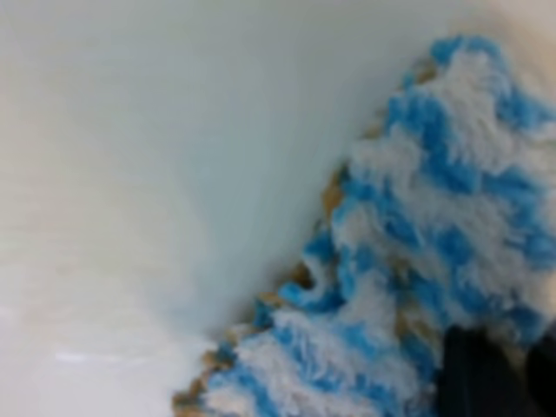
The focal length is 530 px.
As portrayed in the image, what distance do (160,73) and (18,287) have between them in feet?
0.23

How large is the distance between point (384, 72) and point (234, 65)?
0.117 ft

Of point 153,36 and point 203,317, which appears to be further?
point 203,317

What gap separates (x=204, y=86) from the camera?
124 millimetres

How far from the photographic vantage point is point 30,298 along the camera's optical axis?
0.15 metres

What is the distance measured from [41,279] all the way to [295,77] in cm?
8.6

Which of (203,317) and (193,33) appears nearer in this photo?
(193,33)

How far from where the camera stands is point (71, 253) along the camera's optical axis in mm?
141

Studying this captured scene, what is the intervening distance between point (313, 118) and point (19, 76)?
0.224 feet

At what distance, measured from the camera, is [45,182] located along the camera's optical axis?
0.434 ft

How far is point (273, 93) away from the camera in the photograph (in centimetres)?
12.6

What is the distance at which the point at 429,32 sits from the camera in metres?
0.12

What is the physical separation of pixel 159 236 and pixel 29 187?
1.34 inches

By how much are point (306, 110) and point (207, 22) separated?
30mm

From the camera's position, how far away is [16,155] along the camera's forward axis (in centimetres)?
12.9

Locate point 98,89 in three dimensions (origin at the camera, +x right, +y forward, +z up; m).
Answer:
(-0.039, 0.123, 0.031)

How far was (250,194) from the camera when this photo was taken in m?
0.14

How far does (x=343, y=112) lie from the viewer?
5.08 inches

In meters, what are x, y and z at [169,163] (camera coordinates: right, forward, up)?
(-0.025, 0.132, 0.015)

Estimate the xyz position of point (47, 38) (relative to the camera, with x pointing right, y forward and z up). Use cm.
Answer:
(-4.9, 11.8, 4.1)
